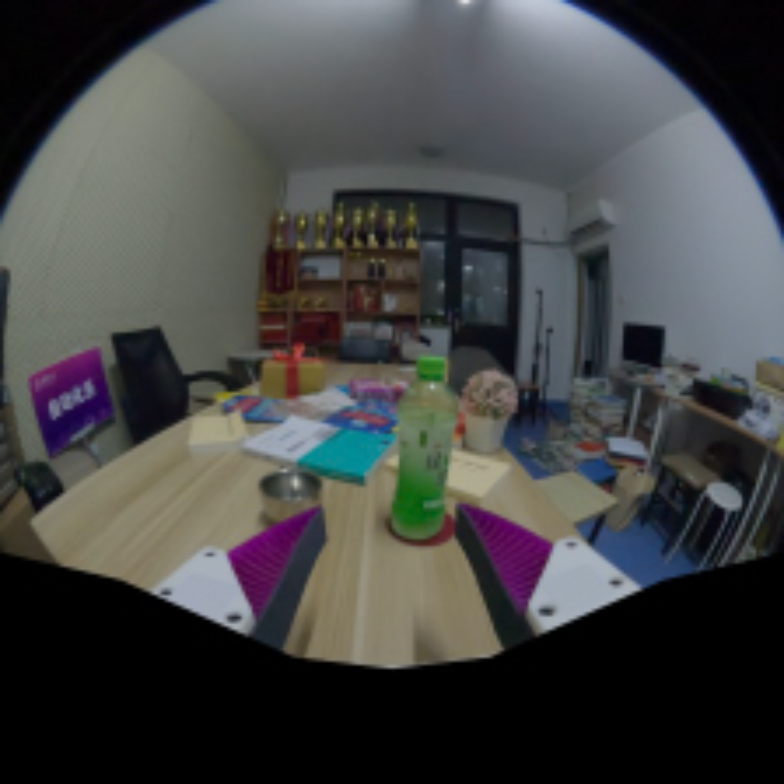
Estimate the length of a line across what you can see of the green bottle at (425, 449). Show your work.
Actual size ≈ 4.9 cm
Endpoints: (402, 447), (451, 452)
Size in pixels = sqrt((451 - 402)^2 + (452 - 447)^2) = 49 px
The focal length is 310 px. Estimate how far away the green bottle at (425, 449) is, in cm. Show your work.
Distance from the camera = focal length * actual size / size in pixels = 310 * 4.9 / 49 = 31.0 cm
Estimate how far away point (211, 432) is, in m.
0.583
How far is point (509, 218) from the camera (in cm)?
306.6
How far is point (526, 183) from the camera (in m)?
2.937
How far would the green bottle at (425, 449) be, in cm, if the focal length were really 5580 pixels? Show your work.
Distance from the camera = focal length * actual size / size in pixels = 5580 * 4.9 / 49 = 558.0 cm
